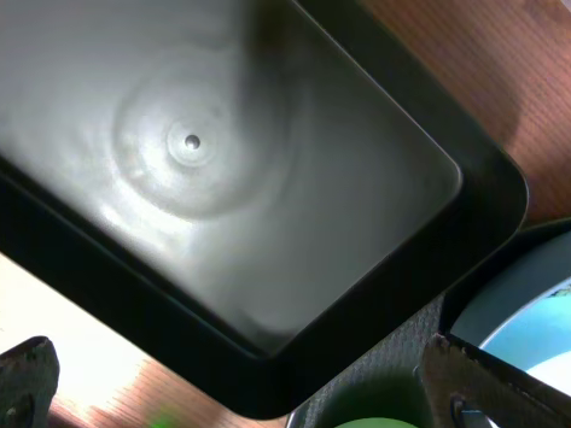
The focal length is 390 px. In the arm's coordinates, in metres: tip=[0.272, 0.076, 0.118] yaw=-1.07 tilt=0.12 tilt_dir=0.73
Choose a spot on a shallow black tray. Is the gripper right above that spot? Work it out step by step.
Shallow black tray: pixel (260, 385)
Spot straight below the gripper: (245, 200)
Error right in the image ≈ 0.011 m
Error up in the image ≈ -0.111 m
Image right, in the arm's axes = (cos(yaw), sin(yaw)) = (cos(-1.07), sin(-1.07)) = (0.480, -0.877)
Image up, in the arm's axes = (-sin(yaw), cos(yaw)) = (0.877, 0.480)
Move = error right × image right + error up × image up = 0.011 × (0.480, -0.877) + (-0.111) × (0.877, 0.480) = (-0.092, -0.063) m
New position = tip + move = (0.272, 0.076) + (-0.092, -0.063) = (0.180, 0.013) m
Distance to move = √((-0.092)² + (-0.063)²) = 0.112 m
Lined up (within 0.02 m)? 0.112 ≥ 0.02, so no
